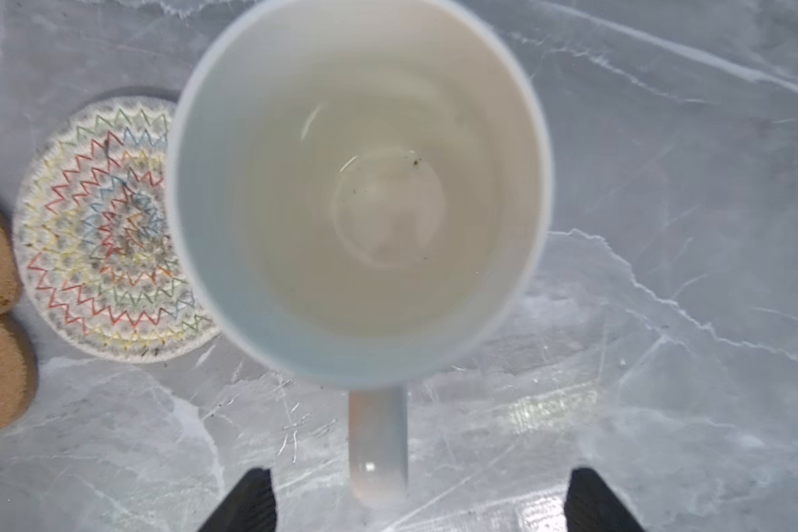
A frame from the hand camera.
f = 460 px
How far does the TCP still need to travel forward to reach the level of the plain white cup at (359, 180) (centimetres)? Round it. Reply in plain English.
Approx. 12 centimetres.

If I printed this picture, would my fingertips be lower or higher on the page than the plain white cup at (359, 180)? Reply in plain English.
The fingertips are lower in the picture.

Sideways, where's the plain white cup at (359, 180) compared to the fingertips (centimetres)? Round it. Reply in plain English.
From here, 3 centimetres left.

